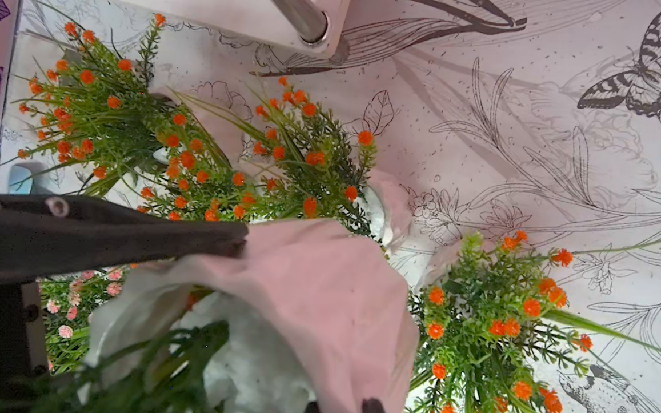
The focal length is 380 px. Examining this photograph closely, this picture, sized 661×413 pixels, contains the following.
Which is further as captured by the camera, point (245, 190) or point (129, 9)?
point (129, 9)

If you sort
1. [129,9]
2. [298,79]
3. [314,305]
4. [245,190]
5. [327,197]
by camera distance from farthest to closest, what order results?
[129,9]
[298,79]
[245,190]
[327,197]
[314,305]

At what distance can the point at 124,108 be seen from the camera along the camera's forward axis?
296mm

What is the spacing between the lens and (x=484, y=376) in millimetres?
213

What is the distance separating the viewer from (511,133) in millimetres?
334

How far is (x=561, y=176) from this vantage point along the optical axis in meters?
0.321

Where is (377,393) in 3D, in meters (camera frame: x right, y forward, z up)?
(0.012, 0.094, -0.043)

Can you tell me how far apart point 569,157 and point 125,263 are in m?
0.339

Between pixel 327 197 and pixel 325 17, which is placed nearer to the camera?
pixel 327 197

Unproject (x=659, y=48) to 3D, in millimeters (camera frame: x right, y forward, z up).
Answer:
(256, 293, 114)

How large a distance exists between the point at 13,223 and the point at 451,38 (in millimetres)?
350

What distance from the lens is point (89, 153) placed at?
294 millimetres

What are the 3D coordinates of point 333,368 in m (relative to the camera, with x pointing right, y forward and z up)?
(0.001, 0.086, -0.034)

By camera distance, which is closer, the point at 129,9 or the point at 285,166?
the point at 285,166

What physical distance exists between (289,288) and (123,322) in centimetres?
4.9

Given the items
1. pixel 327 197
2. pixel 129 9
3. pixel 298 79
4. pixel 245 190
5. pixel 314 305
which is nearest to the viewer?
pixel 314 305

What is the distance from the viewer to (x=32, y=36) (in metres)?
0.541

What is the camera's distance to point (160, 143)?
0.295 metres

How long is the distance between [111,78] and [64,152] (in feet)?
0.202

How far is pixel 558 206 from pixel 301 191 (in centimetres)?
22.6

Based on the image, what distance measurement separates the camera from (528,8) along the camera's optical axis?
32.5cm

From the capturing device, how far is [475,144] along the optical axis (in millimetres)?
345
